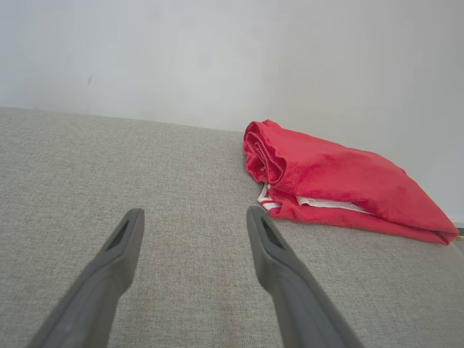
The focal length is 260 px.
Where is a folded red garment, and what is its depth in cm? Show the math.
Pixel: (340, 178)
Endpoints: (245, 160), (454, 226)
Size in the image = √((454 − 245)² + (226 − 160)²) = 219 px
Real size ≈ 22.2 cm
Depth = focal length × real size / size in the image = 260 × 22.2 / 219 = 26.4 cm
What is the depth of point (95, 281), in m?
0.076
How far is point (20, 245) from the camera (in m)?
0.171
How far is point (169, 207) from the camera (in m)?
0.219
